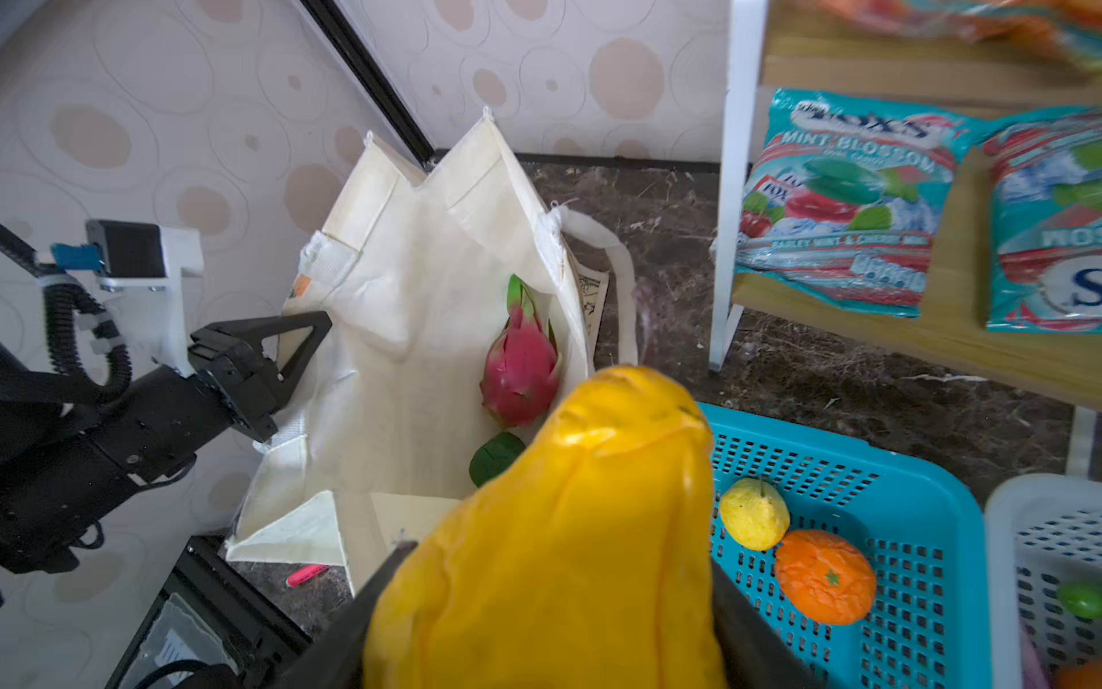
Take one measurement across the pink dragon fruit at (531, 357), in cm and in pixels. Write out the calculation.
Actual span ≈ 8.0 cm
Edges: (491, 345), (559, 366)
Apparent span = √((559 - 491)² + (366 - 345)²) = 71 px
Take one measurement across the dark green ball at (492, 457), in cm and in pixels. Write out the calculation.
Actual span ≈ 6.3 cm
Edges: (470, 476), (518, 437)
Apparent span = √((518 - 470)² + (476 - 437)²) = 62 px
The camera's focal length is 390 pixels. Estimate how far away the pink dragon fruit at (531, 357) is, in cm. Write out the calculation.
Distance = focal length × actual span / apparent span = 390 × 8.0 / 71 = 43.9 cm
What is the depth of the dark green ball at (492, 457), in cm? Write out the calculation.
Distance = focal length × actual span / apparent span = 390 × 6.3 / 62 = 39.6 cm
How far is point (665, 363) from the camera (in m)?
0.458
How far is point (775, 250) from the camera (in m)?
0.270
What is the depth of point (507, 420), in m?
0.428
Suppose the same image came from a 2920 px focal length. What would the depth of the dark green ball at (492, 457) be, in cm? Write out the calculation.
Distance = focal length × actual span / apparent span = 2920 × 6.3 / 62 = 296.7 cm
